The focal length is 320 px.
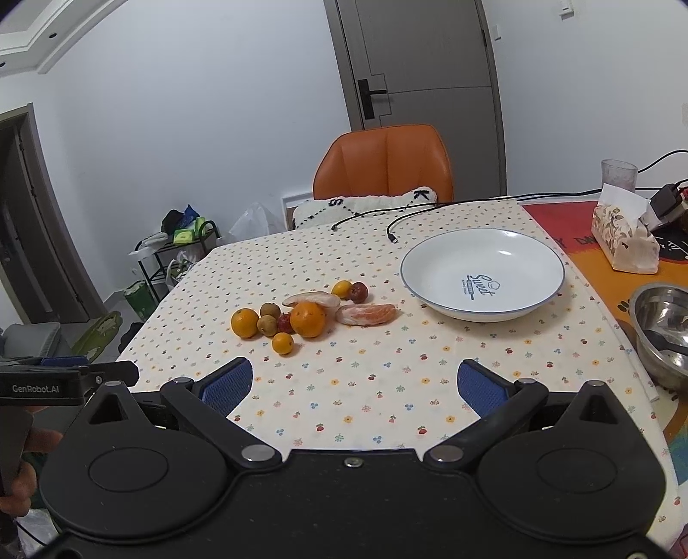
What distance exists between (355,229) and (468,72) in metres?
1.501

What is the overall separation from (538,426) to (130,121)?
2.522 meters

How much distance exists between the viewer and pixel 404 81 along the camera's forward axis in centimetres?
152.3

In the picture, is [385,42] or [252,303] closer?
[252,303]

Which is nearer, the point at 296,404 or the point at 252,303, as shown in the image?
the point at 296,404

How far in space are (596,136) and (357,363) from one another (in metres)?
1.117

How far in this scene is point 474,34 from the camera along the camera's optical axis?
1323 mm

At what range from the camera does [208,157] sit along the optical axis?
1.786 meters

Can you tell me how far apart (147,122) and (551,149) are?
237.2 centimetres

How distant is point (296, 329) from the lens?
1.215 ft

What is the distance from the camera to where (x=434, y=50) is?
4.610ft

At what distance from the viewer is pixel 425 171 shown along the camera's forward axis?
932 mm

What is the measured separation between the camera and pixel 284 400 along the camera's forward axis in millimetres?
303

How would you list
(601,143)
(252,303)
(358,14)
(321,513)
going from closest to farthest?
(321,513) < (252,303) < (601,143) < (358,14)

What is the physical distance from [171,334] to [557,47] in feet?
4.896

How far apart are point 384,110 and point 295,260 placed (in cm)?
142.3

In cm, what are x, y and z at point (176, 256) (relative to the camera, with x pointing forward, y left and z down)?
(198.8, 123.5, -19.3)

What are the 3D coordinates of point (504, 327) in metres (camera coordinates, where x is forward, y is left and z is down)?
(0.327, -0.167, 0.048)

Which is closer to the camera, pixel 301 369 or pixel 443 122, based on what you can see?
pixel 301 369

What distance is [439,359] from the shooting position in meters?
0.311

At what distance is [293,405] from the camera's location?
29.4cm

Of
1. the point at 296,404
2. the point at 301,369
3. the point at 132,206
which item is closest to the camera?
the point at 296,404

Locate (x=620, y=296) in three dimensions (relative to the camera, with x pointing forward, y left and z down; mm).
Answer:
(315, -352, 17)
